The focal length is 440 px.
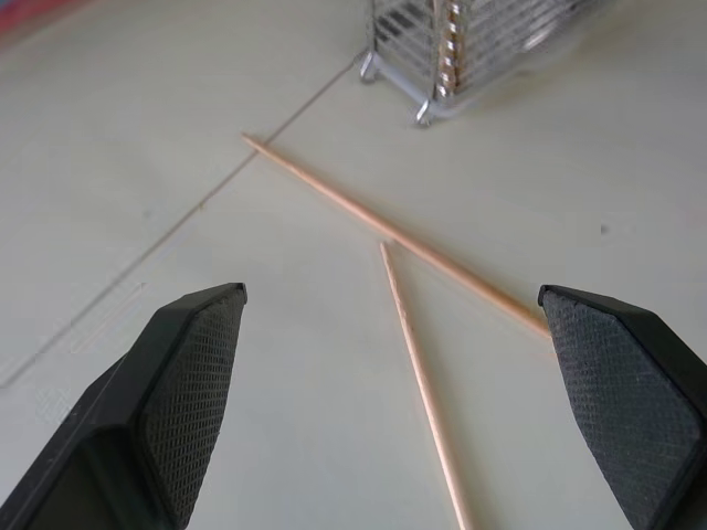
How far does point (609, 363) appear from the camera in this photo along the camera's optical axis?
0.248 ft

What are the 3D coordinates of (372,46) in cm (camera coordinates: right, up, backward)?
(1.2, 14.2, -28.1)

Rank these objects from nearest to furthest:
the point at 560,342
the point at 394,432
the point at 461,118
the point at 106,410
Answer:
the point at 106,410 → the point at 560,342 → the point at 394,432 → the point at 461,118

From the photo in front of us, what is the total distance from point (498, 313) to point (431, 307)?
0.111 feet

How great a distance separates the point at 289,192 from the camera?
0.263m

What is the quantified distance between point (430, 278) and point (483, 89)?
128 mm

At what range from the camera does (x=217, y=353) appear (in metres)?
0.084

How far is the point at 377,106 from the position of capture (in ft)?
0.946

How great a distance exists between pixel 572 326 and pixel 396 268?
0.149m

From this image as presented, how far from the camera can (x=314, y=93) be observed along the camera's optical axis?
298 millimetres

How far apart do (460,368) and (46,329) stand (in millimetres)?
224

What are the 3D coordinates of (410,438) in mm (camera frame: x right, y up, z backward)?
(26, -79, -198)

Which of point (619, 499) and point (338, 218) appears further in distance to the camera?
point (338, 218)

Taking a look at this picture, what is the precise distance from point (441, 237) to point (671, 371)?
0.182 meters

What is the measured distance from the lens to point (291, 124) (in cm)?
28.8

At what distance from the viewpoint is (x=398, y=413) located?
0.667 ft

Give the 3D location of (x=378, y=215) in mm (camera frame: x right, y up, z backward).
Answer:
(14, 28, -248)

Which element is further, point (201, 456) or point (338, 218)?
point (338, 218)

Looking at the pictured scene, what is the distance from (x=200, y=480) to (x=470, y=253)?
0.189 metres

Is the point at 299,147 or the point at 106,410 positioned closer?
the point at 106,410

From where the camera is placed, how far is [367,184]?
0.856 feet

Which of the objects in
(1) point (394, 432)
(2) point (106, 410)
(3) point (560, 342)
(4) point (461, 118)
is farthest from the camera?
(4) point (461, 118)

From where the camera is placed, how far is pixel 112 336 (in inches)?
9.26
